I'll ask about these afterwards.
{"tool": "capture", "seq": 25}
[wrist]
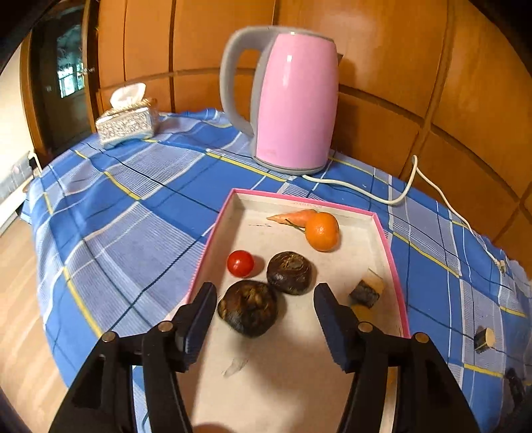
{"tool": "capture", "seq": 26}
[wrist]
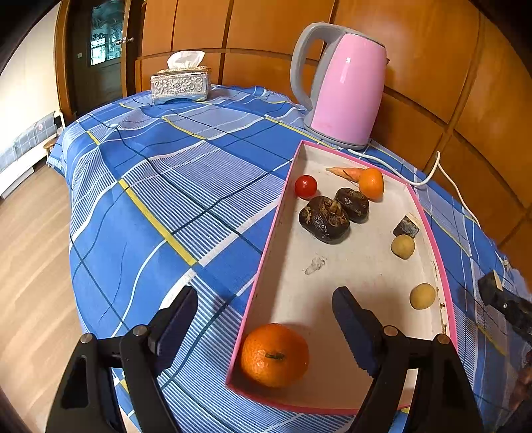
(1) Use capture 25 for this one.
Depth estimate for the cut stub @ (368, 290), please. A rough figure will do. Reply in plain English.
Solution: It's 160 mm away.
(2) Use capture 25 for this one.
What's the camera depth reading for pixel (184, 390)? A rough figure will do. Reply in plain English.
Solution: The depth is 114 mm.
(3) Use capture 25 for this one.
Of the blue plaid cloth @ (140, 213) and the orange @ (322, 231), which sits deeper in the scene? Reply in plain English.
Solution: That would be the blue plaid cloth.
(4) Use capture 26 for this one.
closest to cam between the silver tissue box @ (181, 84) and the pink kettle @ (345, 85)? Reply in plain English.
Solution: The pink kettle is nearer.
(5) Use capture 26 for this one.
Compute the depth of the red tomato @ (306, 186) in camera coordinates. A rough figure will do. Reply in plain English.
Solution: That's 213 mm.
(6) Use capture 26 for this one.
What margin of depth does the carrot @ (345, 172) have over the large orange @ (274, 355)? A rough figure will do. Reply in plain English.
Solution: 181 mm, approximately.
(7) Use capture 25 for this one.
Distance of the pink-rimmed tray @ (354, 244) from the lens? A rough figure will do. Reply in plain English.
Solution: Somewhere near 236 mm.
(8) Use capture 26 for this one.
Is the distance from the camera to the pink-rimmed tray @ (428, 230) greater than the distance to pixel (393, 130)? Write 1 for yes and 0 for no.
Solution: 0
